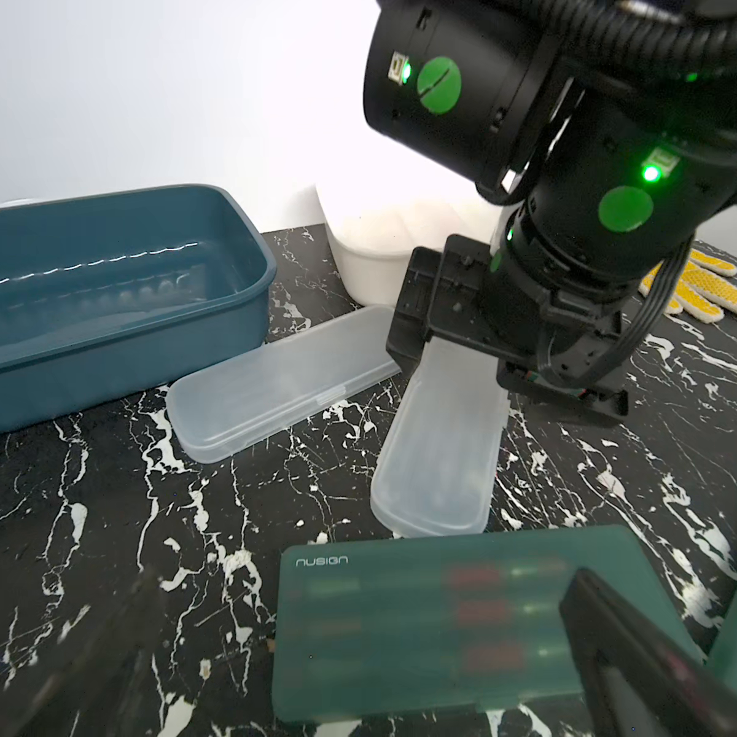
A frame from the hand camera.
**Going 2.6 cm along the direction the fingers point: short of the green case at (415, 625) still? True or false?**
true

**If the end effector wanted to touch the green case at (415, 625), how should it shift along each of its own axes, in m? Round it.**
0.02 right / 0.11 down / 0.06 forward

